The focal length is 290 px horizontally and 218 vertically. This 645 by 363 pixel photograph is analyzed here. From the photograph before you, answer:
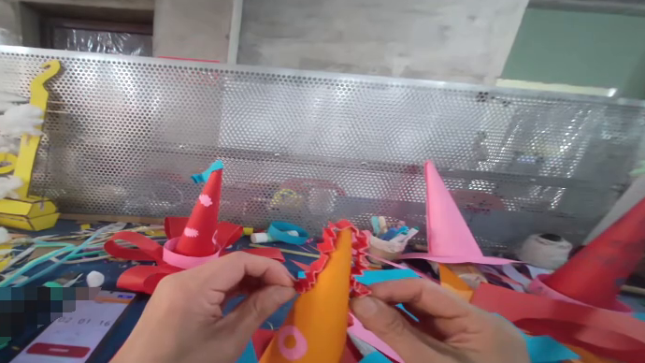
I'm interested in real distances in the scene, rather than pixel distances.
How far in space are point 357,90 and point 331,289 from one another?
0.60 meters

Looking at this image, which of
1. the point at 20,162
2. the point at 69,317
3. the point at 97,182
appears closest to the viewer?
the point at 69,317

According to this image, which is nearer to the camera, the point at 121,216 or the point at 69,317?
the point at 69,317

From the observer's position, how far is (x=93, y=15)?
5.275ft

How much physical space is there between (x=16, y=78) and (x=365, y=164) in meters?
0.80

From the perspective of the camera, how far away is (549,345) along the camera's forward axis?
454mm

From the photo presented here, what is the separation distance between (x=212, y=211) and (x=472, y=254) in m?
0.52

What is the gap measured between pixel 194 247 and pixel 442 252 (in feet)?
1.58

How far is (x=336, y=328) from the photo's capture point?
18.3 cm

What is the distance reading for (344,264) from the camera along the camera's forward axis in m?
0.18

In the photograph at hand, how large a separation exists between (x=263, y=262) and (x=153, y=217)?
610 millimetres

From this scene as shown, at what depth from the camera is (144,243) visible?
484 millimetres

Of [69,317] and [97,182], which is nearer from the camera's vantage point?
[69,317]

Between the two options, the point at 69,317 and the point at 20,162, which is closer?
the point at 69,317

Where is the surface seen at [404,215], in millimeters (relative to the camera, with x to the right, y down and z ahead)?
(195, 115, 818)

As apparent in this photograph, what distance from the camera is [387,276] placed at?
59.3 centimetres

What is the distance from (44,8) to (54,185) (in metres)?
1.90

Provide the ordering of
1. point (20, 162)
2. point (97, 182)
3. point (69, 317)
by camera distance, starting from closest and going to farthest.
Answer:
point (69, 317)
point (20, 162)
point (97, 182)

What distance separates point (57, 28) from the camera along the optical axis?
171.4 cm

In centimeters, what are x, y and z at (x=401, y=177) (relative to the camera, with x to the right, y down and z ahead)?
(17.3, -1.0, 75.5)

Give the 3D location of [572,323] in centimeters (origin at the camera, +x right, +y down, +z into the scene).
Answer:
(33.1, 26.2, 49.8)

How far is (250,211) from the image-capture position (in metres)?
0.77

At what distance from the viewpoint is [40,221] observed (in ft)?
1.65
